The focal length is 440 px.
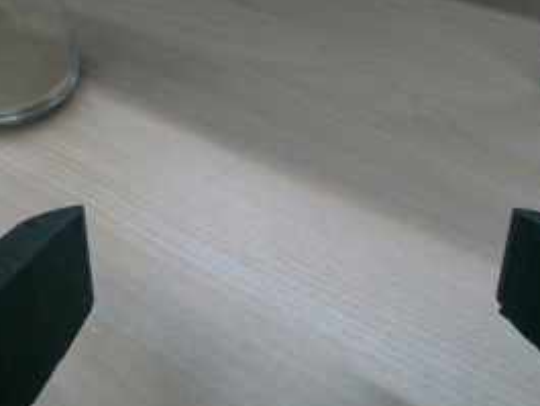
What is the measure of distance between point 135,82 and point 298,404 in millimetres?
189

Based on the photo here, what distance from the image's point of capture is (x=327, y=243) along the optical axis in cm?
18.8

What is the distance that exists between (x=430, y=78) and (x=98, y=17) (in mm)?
217

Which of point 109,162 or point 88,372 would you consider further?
point 109,162

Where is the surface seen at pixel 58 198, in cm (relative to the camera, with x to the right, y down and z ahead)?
(-9.5, -0.2, 19.4)

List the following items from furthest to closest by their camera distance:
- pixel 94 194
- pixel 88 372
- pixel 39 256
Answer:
pixel 94 194 > pixel 88 372 > pixel 39 256

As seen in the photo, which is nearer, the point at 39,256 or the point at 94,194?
the point at 39,256

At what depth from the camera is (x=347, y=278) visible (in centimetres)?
17.8

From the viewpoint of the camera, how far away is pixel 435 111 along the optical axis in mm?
246

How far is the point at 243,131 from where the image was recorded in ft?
0.747

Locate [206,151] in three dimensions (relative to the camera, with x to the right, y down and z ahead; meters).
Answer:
(-0.031, -0.025, 0.217)

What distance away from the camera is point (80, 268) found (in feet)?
0.267

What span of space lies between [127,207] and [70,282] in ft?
0.394

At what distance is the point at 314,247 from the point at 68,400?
0.346ft

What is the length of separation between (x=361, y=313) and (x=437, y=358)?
0.030m

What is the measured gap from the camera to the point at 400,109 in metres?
0.246

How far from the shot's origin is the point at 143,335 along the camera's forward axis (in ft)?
0.519

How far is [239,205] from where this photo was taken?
19.8 centimetres

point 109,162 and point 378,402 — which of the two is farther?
point 109,162

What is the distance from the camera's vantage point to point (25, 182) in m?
0.197

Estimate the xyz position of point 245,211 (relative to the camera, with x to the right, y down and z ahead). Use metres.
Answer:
(-0.011, 0.003, 0.196)

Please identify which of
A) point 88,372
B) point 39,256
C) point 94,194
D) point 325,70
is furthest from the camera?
point 325,70

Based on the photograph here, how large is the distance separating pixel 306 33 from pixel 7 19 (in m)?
0.175
